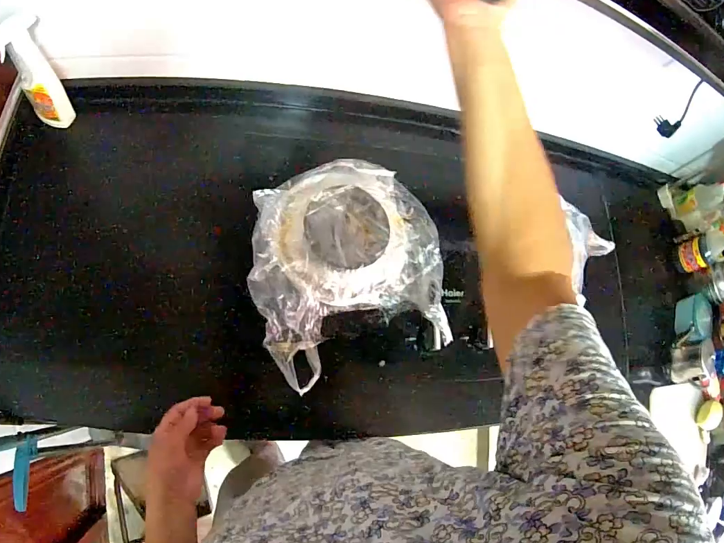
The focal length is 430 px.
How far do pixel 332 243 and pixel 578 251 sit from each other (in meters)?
0.511

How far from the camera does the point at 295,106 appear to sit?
0.729 metres

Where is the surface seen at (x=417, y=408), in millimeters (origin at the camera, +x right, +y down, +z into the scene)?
(96, 228, 684)

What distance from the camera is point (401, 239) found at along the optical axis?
2.324ft

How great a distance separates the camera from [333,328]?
2.182 ft

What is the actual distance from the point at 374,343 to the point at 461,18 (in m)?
0.504

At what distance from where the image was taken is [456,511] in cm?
22.0

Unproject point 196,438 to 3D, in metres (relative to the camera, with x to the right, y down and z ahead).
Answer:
(-0.175, 0.182, 0.410)

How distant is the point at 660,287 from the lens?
93.2 cm

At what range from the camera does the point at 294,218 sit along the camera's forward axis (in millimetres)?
643

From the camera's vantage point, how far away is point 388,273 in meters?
0.686

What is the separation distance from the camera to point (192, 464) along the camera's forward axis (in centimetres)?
40.2

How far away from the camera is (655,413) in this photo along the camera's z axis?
795mm

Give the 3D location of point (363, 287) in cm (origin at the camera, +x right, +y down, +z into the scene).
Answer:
(0.2, 2.4, 66.3)
